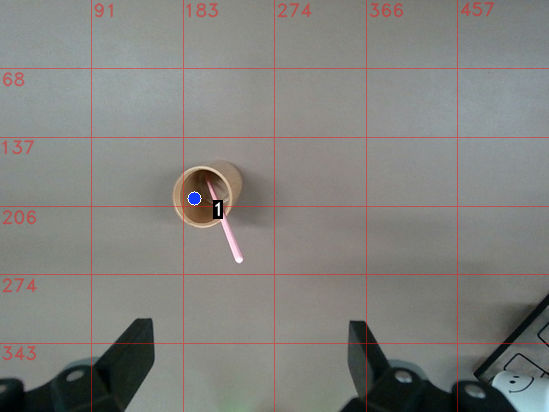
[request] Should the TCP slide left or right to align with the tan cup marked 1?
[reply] Left.
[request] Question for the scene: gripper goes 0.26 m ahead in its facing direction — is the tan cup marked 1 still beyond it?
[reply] Yes.
